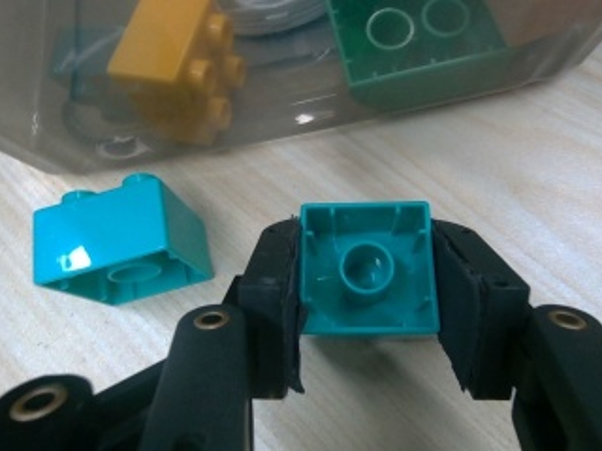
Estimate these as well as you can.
### What distance is the yellow brick located at (179, 64) from the camera at, in mm?
107 millimeters

### How far off is the surface at (420, 314) from whoever took this picture, in mm?
87 millimeters

### Say the depth of the bin located at (294, 106). I need it in mm.
135 millimeters

### I want to know how far the surface at (491, 211) is from the camera. I need it in mm.
120 millimeters

### The surface at (296, 369) to the yellow brick located at (179, 64), how far, in mm?
80 millimeters

### Estimate the true distance between the bin located at (294, 106) and the surface at (475, 312). I need it in mm.
91 millimeters

### Using depth, how far is the surface at (554, 403) from the surface at (420, 314), in mm?
34 millimeters

